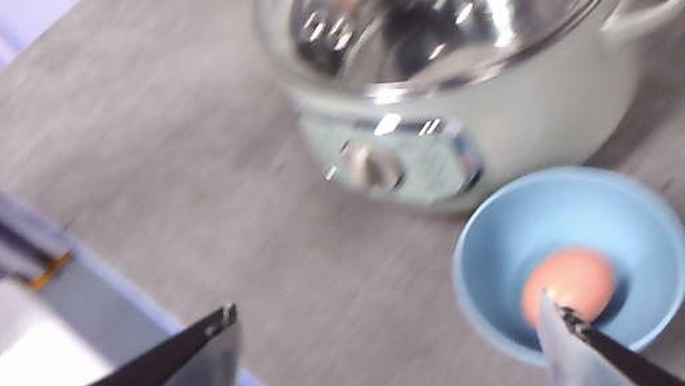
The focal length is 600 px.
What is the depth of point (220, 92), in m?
0.606
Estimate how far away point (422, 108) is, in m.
0.327
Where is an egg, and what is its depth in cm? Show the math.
Location: (570, 280)
Endpoints: (523, 291), (615, 280)
Span in pixels = sqrt((615 - 523)**2 + (291 - 280)**2) = 93 px
Physical span ~ 5.2 cm
Distance = focal length * physical span / span in pixels = 600 * 5.2 / 93 = 33.5 cm
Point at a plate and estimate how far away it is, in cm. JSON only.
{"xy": [627, 226], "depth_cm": 35.7}
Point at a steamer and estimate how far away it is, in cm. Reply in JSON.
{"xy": [492, 110], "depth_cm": 33.0}
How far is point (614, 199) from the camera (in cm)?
35.4
